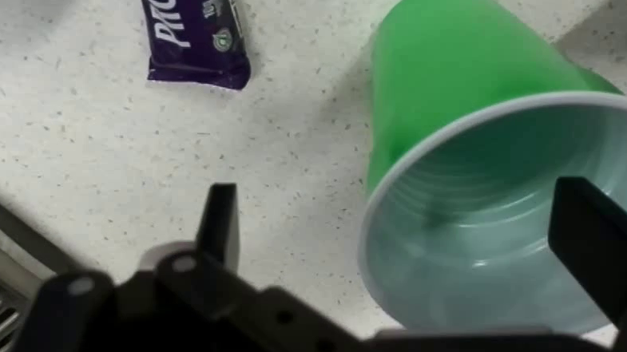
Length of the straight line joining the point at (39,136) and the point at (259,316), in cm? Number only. 22.6
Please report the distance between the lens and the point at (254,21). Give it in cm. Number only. 24.3
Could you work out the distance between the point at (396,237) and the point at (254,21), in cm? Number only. 11.3
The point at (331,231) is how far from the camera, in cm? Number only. 32.0
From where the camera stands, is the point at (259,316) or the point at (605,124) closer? point at (259,316)
